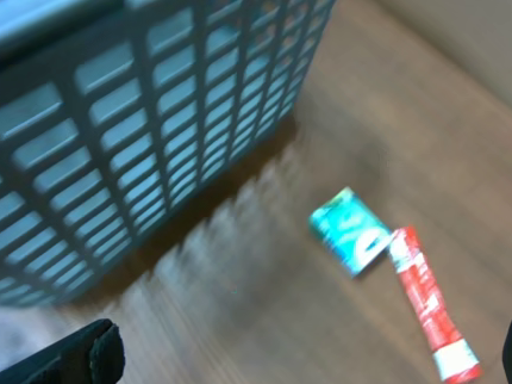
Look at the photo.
If the teal packet seen at [345, 225] were slid sideways to the farther side edge of the photo, which edge would it reach, left or right? Left.
With pixel rows counted downward from the top edge, which has the smaller row number, the teal packet seen at [345, 225] or the red stick packet seen at [454, 357]? The teal packet.
After turning the image 90 degrees clockwise, is the teal packet seen at [345, 225] below or above the red stick packet seen at [454, 357]? Above.
